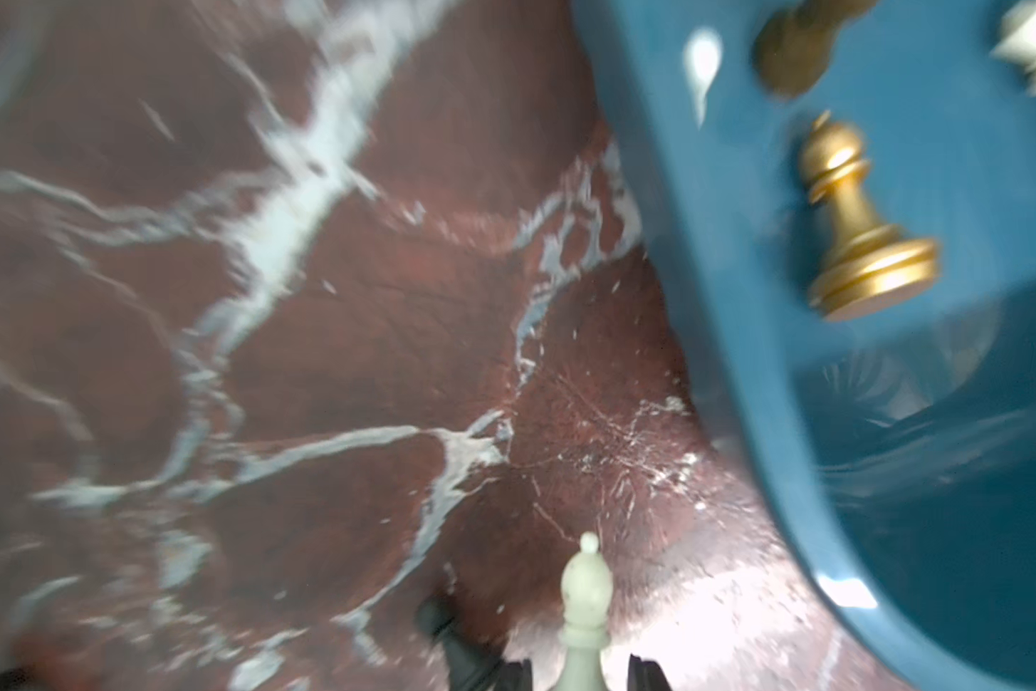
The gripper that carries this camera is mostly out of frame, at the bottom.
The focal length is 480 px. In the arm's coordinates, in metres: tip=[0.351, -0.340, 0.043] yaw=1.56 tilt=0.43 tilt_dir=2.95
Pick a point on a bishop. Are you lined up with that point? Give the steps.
Bishop: at (580, 651)
Where the gripper would land: (578, 678)
Gap right in the picture ≈ 0.000 m
Gap up in the picture ≈ 0.007 m
Picture right, in the arm's axes = (cos(yaw), sin(yaw)) = (cos(1.56), sin(1.56)) = (0.011, 1.000)
Picture up, in the arm's axes = (-sin(yaw), cos(yaw)) = (-1.000, 0.011)
Move = gap right × picture right + gap up × picture up = 0.000 × (0.011, 1.000) + 0.007 × (-1.000, 0.011) = (-0.007, 0.000) m
Goal = tip + move = (0.351, -0.340) + (-0.007, 0.000) = (0.344, -0.340) m
Distance to move = √((-0.007)² + 0.000²) = 0.007 m
Lined up (within 0.02 m)? 0.007 < 0.02, so yes
